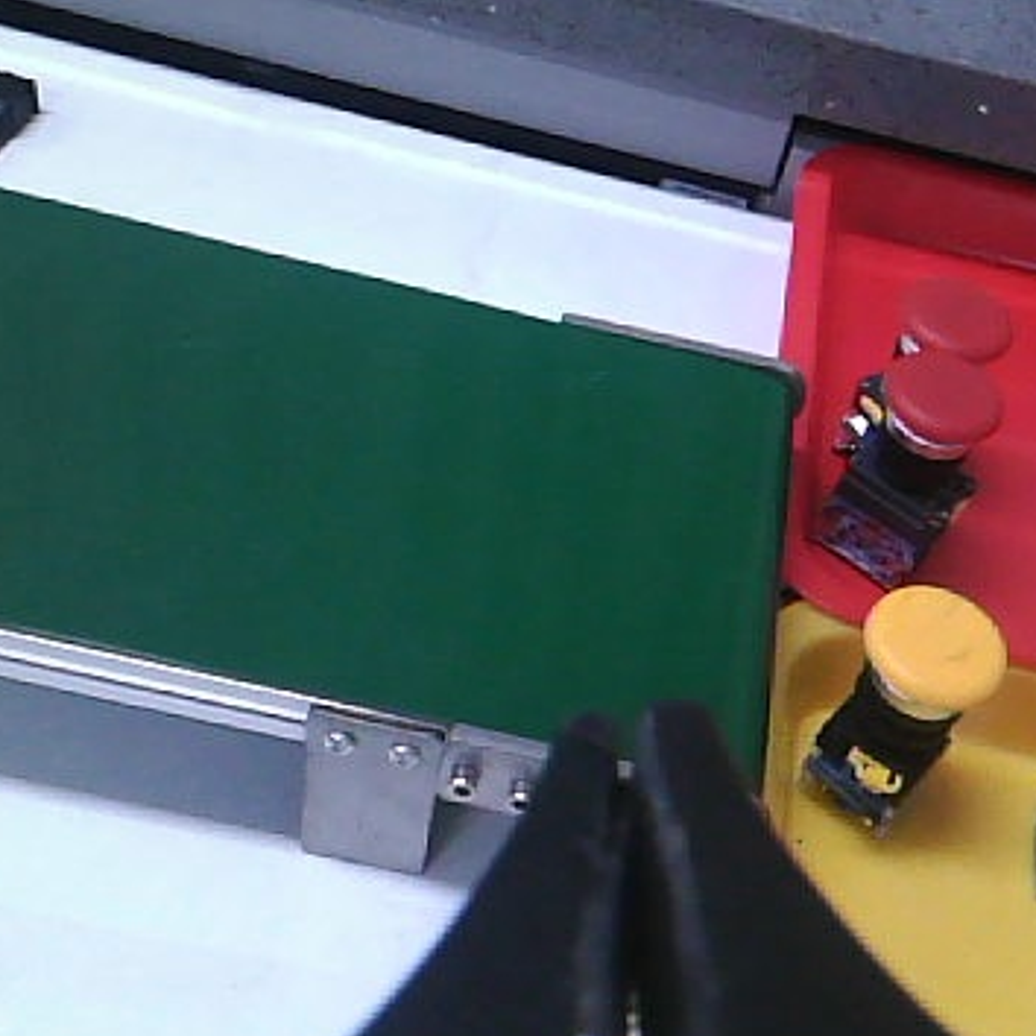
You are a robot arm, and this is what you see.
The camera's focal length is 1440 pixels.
I need the width of the red button located at (949, 317).
Answer:
The red button located at (949, 317): about 1.4 inches.
How far does the yellow button located at (932, 642) lie from the point of view of this shot?
Answer:
Estimated at 15.0 inches.
what is distance of the red button located at (949, 317) to the camera
Answer:
Depth: 18.4 inches.
